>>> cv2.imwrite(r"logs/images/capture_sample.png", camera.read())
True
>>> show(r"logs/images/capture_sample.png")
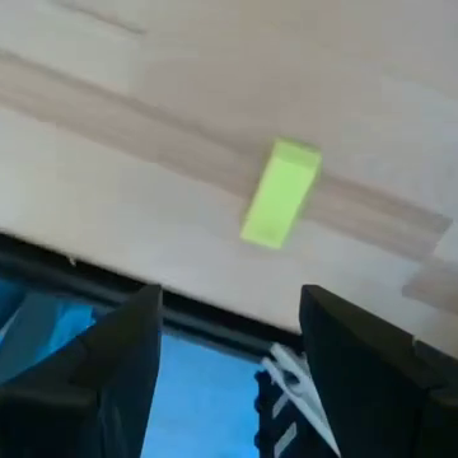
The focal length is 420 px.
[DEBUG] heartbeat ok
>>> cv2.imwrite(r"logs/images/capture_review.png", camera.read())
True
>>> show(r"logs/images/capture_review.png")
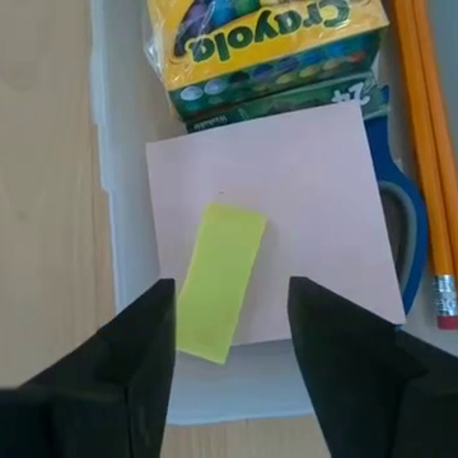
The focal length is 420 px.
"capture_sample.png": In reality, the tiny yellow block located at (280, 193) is 22 mm wide.
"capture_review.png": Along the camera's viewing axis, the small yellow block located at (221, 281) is 131 mm out.
